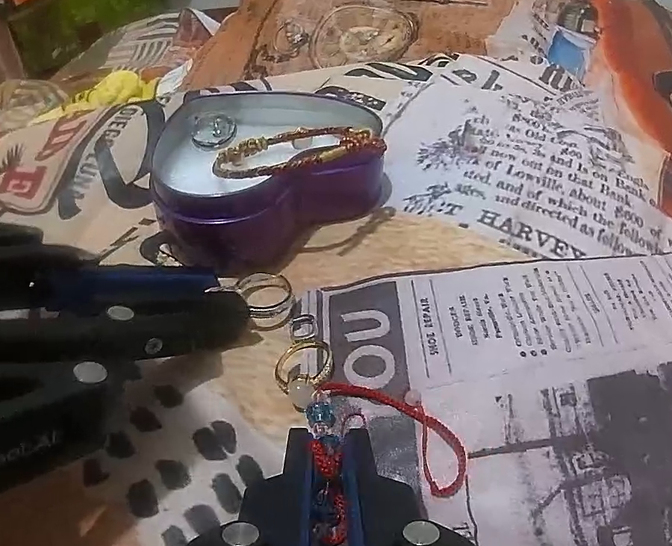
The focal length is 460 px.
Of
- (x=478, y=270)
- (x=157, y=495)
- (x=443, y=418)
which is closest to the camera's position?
(x=157, y=495)

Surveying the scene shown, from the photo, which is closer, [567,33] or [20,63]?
[567,33]

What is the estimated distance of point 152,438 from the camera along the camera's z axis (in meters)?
0.115

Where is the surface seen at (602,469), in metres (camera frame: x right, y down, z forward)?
(0.078, 0.054, 0.107)

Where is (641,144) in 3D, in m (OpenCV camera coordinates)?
(0.184, -0.083, 0.227)

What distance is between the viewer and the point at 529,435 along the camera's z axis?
0.118 metres

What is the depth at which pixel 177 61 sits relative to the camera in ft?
2.846

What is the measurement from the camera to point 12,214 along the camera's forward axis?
0.230 m

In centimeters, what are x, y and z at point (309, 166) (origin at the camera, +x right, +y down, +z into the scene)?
(-1.0, -4.0, 16.8)

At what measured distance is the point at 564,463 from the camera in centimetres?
11.0

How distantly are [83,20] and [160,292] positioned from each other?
157.3 centimetres

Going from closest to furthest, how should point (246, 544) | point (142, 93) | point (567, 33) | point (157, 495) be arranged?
point (246, 544)
point (157, 495)
point (567, 33)
point (142, 93)

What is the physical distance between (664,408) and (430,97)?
0.662 feet

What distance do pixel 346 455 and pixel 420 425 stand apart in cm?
3.0

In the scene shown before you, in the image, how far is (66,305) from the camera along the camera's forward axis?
11.9 cm

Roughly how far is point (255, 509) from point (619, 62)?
62.5 cm

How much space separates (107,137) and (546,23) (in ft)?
1.670

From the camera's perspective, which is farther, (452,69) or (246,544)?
(452,69)

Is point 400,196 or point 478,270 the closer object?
point 478,270

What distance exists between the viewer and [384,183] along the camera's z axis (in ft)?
0.698

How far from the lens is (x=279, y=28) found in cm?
50.5

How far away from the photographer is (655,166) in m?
0.210

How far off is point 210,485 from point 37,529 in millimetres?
50
